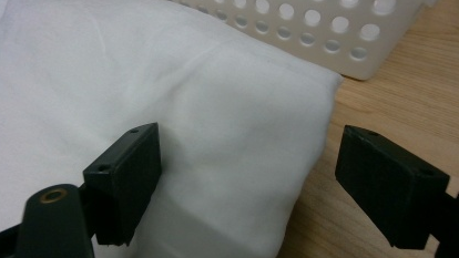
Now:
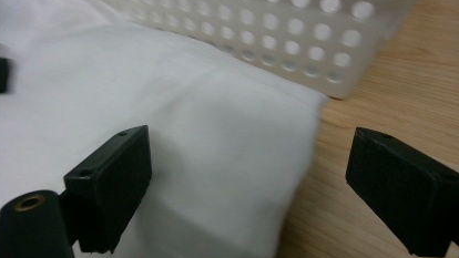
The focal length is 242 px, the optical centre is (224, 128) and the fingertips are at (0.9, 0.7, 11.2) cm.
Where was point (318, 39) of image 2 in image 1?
[344, 7]
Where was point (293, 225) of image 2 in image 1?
[303, 215]
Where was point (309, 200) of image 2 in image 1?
[322, 189]
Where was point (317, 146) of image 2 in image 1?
[332, 131]
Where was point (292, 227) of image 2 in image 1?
[301, 217]
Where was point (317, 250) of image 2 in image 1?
[328, 243]
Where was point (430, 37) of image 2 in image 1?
out of view
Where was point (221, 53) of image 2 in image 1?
[226, 27]
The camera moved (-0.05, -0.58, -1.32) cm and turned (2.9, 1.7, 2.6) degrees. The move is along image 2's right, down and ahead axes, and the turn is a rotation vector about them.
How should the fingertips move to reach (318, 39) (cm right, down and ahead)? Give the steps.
Match in image 1: (344, 7)
Lens distortion: small
With the camera's turn undone = (344, 7) rotated by (-2.9, -1.7, -2.6) degrees = (327, 19)
Parallax in y = 19 - 39 = -20 px
Pixels from centre = 19 - 128 = -109 px
Depth = (focal length * move down - pixels from centre * move ahead) / parallax = (242 * (-0.58) - (-109) * (-1.32)) / (-20) = (-140.36 - 143.88) / (-20) = -284.24 / (-20) = 14.2 cm
Right of the camera = (x - centre x) * depth / focal length = (318 - 224) * 14.2 / 242 = 5.5 cm
Down from the camera = (y - centre y) * depth / focal length = (39 - 128) * 14.2 / 242 = -5.2 cm
Offset = (right, down, depth) - fingertips = (5.5, -5.2, 14.2) - (0.9, 0.7, 11.2) = (4.6, -5.9, 3.0) cm
Is that point where the fingertips would close? no
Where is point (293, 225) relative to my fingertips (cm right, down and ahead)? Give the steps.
Match in image 1: (303, 215)
Lens distortion: small
With the camera's turn undone = (303, 215) rotated by (-2.9, -1.7, -2.6) degrees = (301, 225)
Parallax in x = 301 - 293 = 8 px, too small to triangulate
Depth ~ 12.9 cm
Right of the camera = (x - centre x) * depth / focal length = (293 - 224) * 12.9 / 242 = 3.7 cm
Down from the camera = (y - centre y) * depth / focal length = (225 - 128) * 12.9 / 242 = 5.2 cm
Offset = (right, down, depth) - fingertips = (3.7, 5.2, 12.9) - (0.9, 0.7, 11.2) = (2.8, 4.5, 1.7) cm
Is that point where the fingertips would close? no
